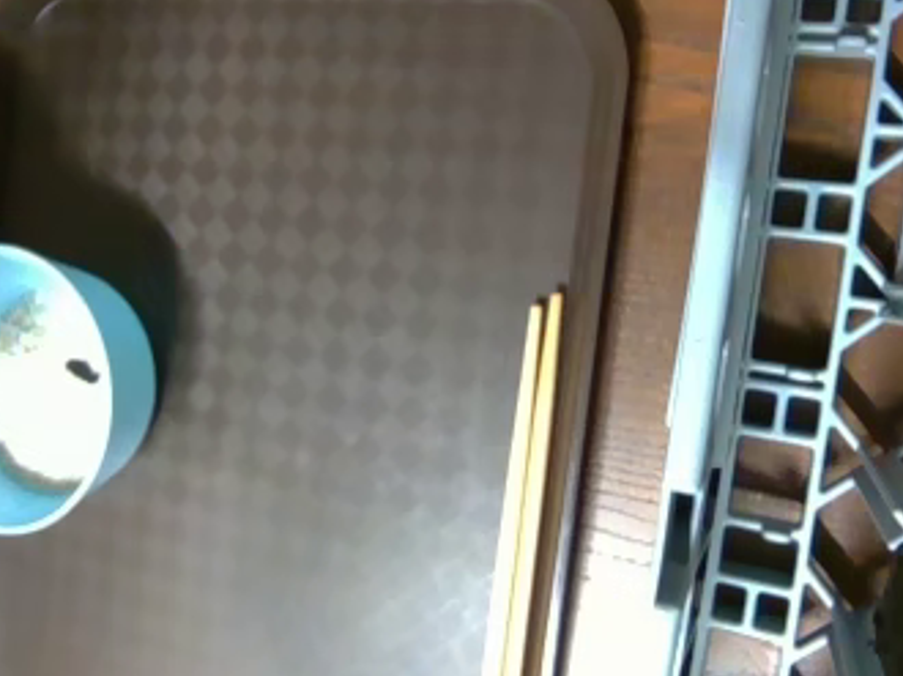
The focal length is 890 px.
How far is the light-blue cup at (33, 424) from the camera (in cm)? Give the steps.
Actual span ≈ 11.9 cm
Opposite edges: (13, 247), (45, 527)
Span in pixels = sqrt((45 - 13)^2 + (527 - 247)^2) = 282 px
Distance from the camera = focal length * actual span / span in pixels = 890 * 11.9 / 282 = 37.6 cm
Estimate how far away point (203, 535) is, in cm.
38.8
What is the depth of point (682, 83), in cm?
31.5
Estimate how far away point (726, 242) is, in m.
0.218
